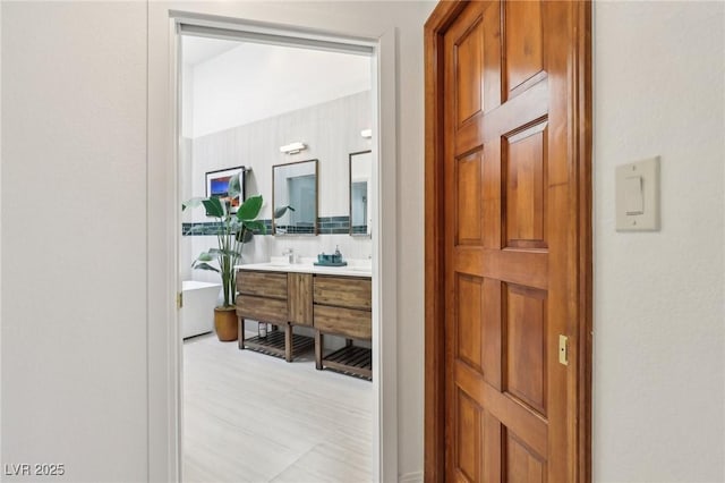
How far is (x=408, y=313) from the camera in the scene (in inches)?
60.9

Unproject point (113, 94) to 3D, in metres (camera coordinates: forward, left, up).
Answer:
(1.26, 0.90, 0.53)

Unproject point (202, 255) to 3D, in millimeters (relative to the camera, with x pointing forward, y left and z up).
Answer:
(4133, 1898, -168)

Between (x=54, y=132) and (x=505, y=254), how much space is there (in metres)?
1.56

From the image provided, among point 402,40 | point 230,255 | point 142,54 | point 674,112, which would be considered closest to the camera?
point 674,112

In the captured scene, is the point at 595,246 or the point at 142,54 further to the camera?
the point at 142,54

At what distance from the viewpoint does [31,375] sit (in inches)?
47.6

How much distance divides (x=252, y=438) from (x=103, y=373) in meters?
1.11

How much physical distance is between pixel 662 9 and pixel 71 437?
200cm

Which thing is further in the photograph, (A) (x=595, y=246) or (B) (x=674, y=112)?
(A) (x=595, y=246)

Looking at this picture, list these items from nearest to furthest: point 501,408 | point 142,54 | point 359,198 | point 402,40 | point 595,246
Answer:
point 595,246 < point 501,408 < point 142,54 < point 402,40 < point 359,198

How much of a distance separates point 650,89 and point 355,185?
292 centimetres

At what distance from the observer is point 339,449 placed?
1.99 m

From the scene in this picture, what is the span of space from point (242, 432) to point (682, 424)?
2.21m

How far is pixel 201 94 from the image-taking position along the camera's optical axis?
480cm

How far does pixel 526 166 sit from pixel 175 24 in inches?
53.9

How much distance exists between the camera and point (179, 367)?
138cm

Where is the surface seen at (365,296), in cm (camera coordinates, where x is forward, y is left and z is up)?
(281, -2, -44)

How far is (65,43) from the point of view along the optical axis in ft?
4.00

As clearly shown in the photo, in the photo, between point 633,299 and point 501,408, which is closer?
point 633,299

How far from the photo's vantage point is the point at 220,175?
454cm

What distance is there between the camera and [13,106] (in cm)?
118

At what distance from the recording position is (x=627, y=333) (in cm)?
63
